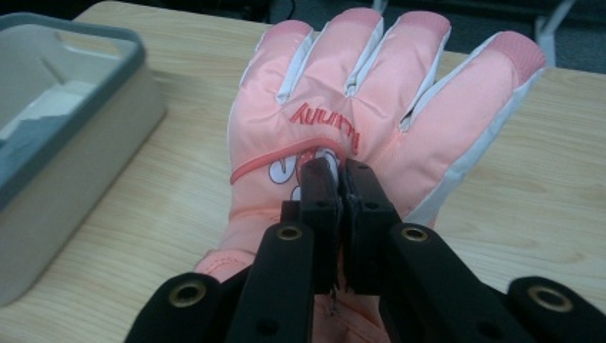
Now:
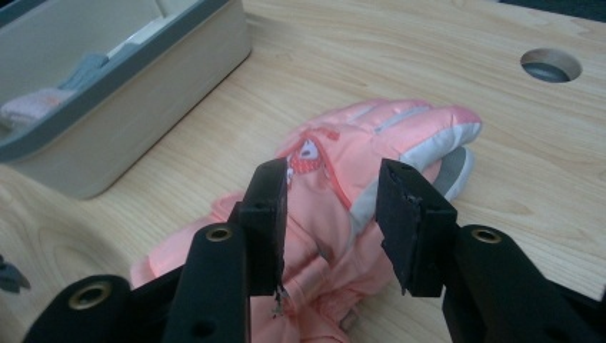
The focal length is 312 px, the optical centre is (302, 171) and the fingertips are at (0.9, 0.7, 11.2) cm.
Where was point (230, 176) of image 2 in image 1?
[171, 241]
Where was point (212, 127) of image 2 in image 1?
[141, 195]
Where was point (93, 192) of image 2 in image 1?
[15, 294]
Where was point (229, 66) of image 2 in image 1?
[147, 129]
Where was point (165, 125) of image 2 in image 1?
[89, 201]
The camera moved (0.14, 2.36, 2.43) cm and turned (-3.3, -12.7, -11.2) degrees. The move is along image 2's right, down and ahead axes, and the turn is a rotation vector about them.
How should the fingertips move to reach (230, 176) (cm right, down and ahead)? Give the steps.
Match in image 1: (171, 241)
Lens distortion: small
Corrected for the turn = (171, 241) rotated by (3.3, 12.7, 11.2) degrees = (239, 200)
Parallax in y = 200 − 176 = 24 px
Pixels from centre = 200 − 171 = 29 px
Depth = (focal length × move down − pixels from centre × move ahead) / parallax = (312 × 2.36 − 29 × 2.43) / 24 = (736.32 − 70.47) / 24 = 665.85 / 24 = 27.7 cm
Right of the camera = (x − centre x) × depth / focal length = (230 − 302) × 27.7 / 312 = -6.4 cm
Down from the camera = (y − centre y) × depth / focal length = (176 − 171) × 27.7 / 312 = 0.4 cm
From the fingertips = (right, down, depth) − fingertips = (-6.4, 0.4, 27.7) − (0.9, 0.7, 11.2) = (-7.3, -0.3, 16.5) cm
Would the fingertips close on that exact spot? no
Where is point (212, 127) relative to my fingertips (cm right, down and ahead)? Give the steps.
Match in image 1: (141, 195)
Lens distortion: small
Corrected for the turn = (141, 195) rotated by (3.3, 12.7, 11.2) degrees = (221, 153)
Parallax in y = 153 − 127 = 26 px
Pixels from centre = 153 − 171 = -18 px
Depth = (focal length × move down − pixels from centre × move ahead) / parallax = (312 × 2.36 − (-18) × 2.43) / 26 = (736.32 − (-43.74)) / 26 = 780.06 / 26 = 30.0 cm
Right of the camera = (x − centre x) × depth / focal length = (212 − 302) × 30.0 / 312 = -8.7 cm
Down from the camera = (y − centre y) × depth / focal length = (127 − 171) × 30.0 / 312 = -4.2 cm
From the fingertips = (right, down, depth) − fingertips = (-8.7, -4.2, 30.0) − (0.9, 0.7, 11.2) = (-9.6, -4.9, 18.8) cm
Would the fingertips close on that exact spot? no
